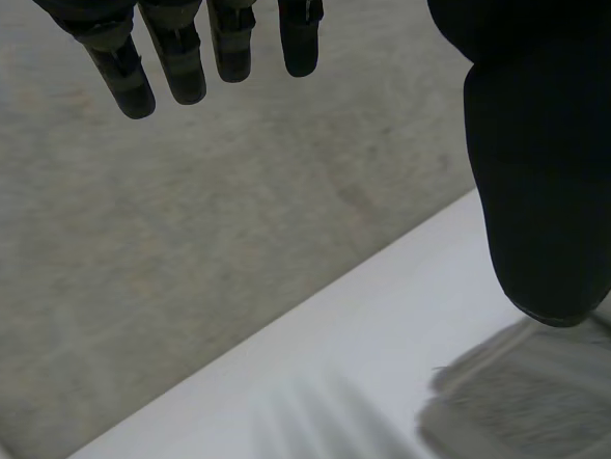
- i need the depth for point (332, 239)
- 657 millimeters or so.
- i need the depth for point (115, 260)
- 573 millimeters or so.
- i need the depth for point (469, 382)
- 285 millimeters or so.
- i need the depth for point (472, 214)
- 606 millimeters or so.
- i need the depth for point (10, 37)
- 527 millimeters or so.
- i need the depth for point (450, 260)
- 498 millimeters or so.
